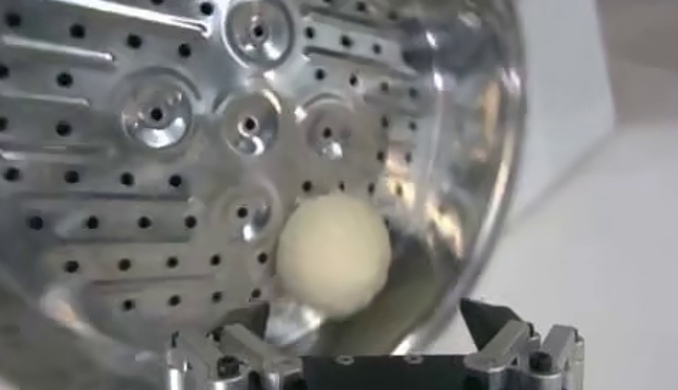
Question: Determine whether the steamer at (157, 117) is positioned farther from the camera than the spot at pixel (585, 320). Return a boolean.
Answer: False

